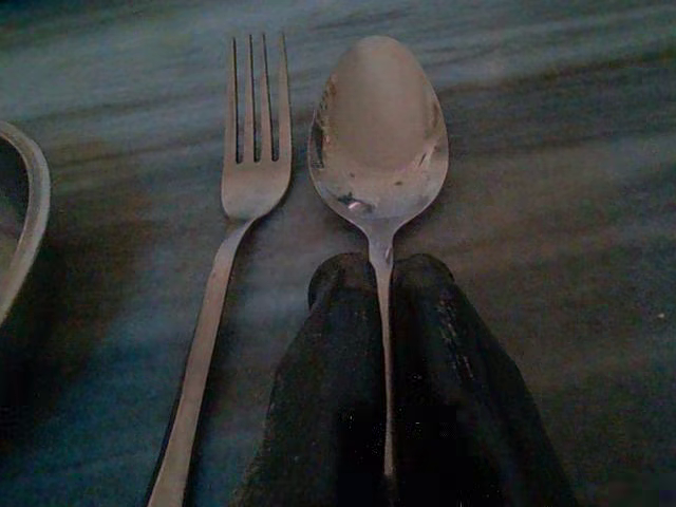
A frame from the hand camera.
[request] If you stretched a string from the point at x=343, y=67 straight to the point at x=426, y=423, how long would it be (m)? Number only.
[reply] 0.096
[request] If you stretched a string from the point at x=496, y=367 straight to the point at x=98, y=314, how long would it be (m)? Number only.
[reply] 0.095
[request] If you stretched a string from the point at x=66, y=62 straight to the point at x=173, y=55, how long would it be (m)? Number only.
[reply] 0.057
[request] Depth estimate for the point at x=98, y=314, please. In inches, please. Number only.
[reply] 4.3
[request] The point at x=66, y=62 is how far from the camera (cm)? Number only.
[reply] 20.1
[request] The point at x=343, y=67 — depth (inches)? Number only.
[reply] 4.8
